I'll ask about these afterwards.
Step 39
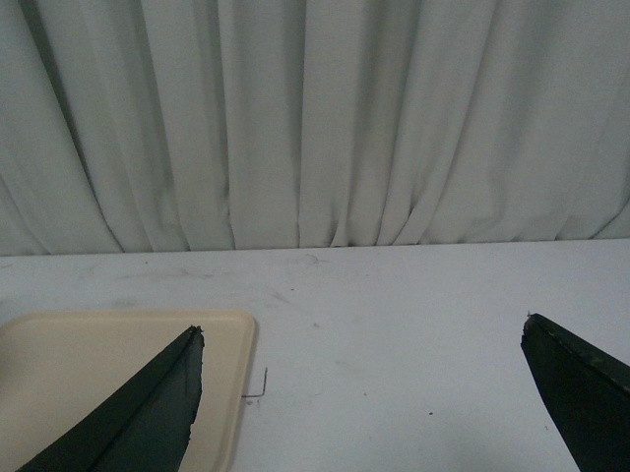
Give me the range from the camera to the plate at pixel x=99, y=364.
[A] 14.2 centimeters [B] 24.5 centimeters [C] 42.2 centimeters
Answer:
[C] 42.2 centimeters
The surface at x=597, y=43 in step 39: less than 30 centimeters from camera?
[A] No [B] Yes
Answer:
[A] No
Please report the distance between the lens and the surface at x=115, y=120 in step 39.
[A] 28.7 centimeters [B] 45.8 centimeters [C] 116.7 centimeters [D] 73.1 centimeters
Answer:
[B] 45.8 centimeters
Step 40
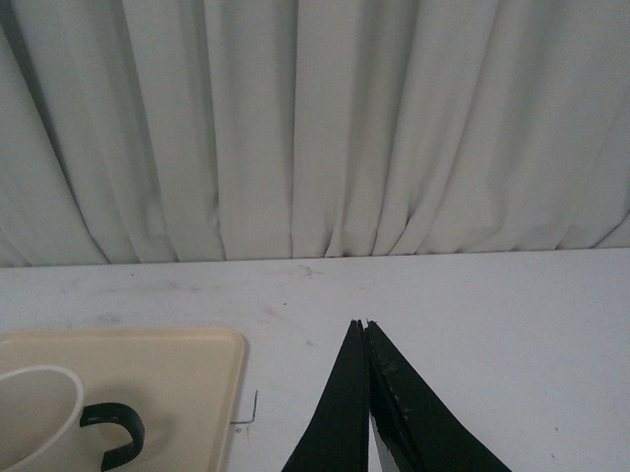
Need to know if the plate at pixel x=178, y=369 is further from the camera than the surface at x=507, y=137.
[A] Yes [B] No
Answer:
[B] No
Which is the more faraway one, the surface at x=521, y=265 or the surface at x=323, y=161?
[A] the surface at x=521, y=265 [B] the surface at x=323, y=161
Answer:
[A] the surface at x=521, y=265
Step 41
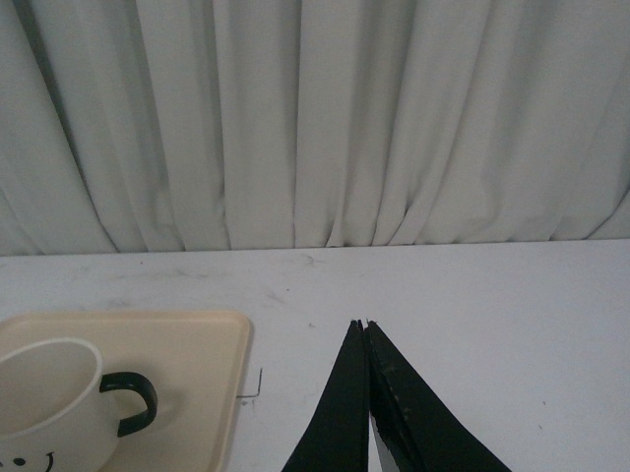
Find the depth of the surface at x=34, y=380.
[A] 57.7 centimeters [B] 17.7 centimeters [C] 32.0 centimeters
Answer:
[C] 32.0 centimeters
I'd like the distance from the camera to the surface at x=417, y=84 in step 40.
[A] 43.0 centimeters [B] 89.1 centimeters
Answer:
[A] 43.0 centimeters
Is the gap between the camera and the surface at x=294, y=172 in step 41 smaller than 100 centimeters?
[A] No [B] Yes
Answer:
[B] Yes
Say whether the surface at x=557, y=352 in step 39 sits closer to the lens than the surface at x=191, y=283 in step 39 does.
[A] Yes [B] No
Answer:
[A] Yes
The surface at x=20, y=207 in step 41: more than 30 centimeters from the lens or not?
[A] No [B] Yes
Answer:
[B] Yes
